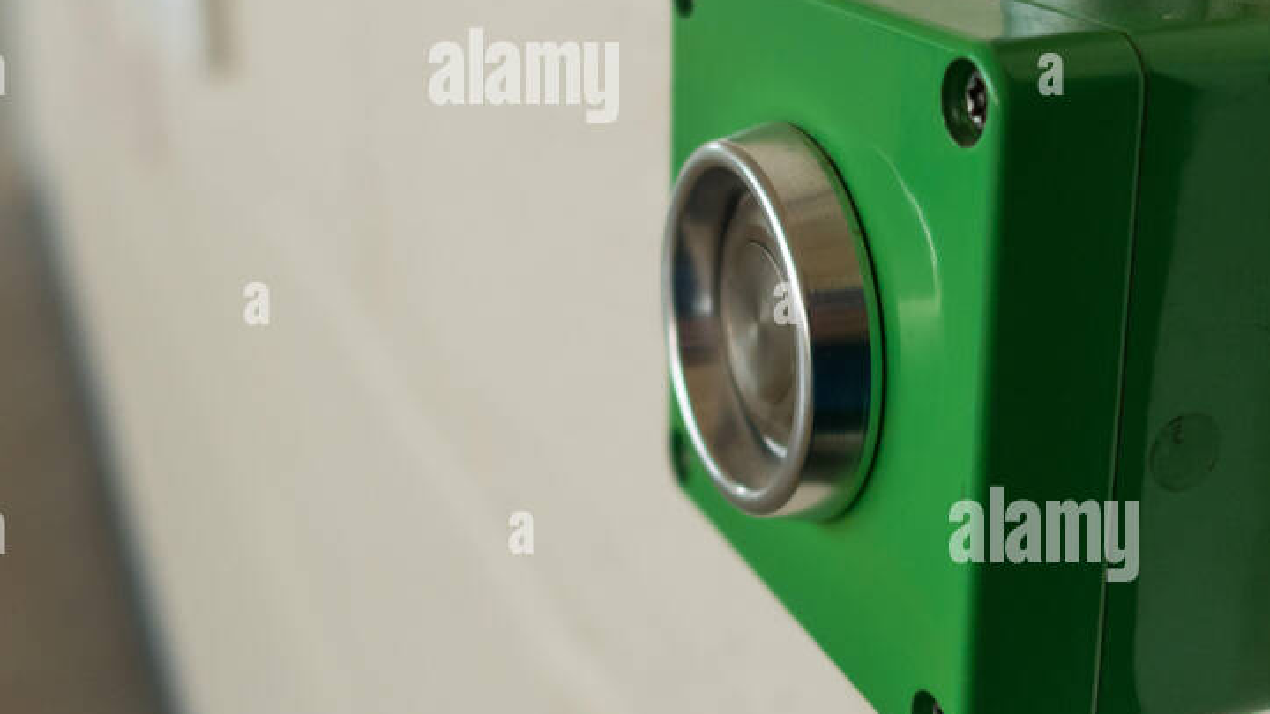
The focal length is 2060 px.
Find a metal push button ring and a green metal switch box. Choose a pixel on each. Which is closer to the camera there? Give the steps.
Metal push button ring: pixel (769, 321), depth: about 23.7 cm
Green metal switch box: pixel (1071, 323), depth: about 19.6 cm
Compare the depths: 19.6 < 23.7
Closer to the camera: green metal switch box
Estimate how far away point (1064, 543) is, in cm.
20.1
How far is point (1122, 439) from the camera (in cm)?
20.0
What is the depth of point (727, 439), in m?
0.247
